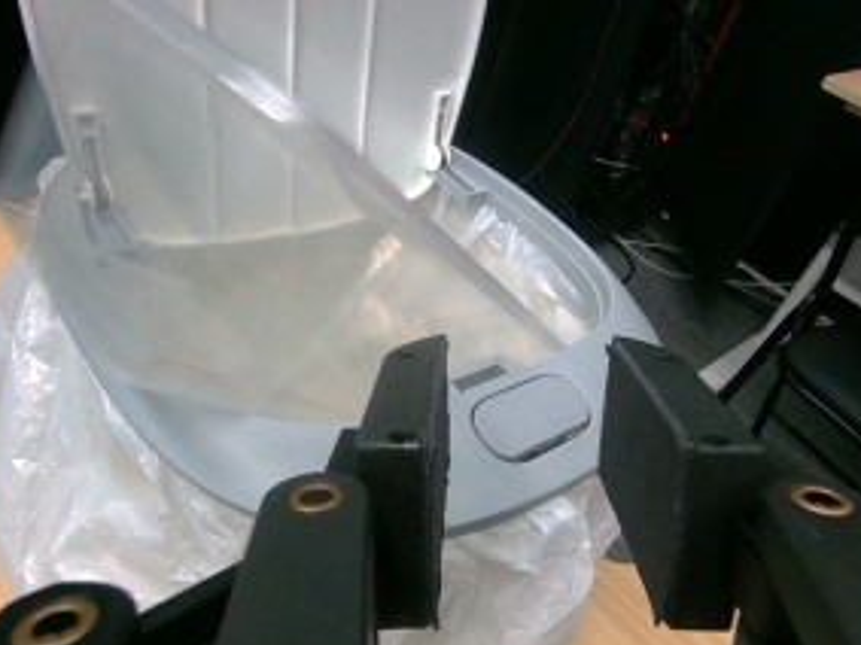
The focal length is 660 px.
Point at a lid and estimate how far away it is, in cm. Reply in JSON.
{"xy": [275, 92], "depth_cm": 23.8}
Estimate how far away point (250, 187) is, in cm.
24.4
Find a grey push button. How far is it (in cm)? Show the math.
Position in the image: (527, 418)
Edge pixels: (518, 386), (545, 450)
Size in the image = sqrt((545 - 518)^2 + (450 - 386)^2) = 69 px
Physical size: about 2.1 cm
Depth = focal length * physical size / size in the image = 660 * 2.1 / 69 = 20.1 cm
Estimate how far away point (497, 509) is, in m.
0.170
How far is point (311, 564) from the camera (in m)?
0.060
